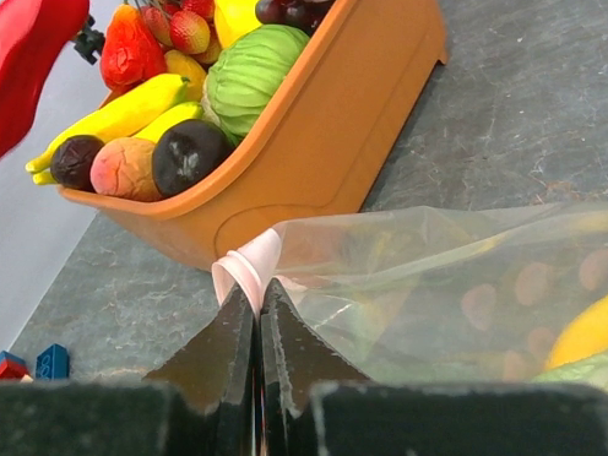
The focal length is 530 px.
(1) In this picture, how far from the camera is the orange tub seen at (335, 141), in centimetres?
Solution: From where the picture was taken, the orange tub seen at (335, 141) is about 41.7 cm away.
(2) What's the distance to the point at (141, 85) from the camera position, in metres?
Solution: Along the camera's viewing axis, the point at (141, 85) is 0.456 m out.
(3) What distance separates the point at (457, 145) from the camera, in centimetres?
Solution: The depth of the point at (457, 145) is 48.2 cm.
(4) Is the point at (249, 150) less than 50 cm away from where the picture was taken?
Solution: yes
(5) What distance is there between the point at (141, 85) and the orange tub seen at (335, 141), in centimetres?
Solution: The actual distance between the point at (141, 85) and the orange tub seen at (335, 141) is close to 18.1 cm.
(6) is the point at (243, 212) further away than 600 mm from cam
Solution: no
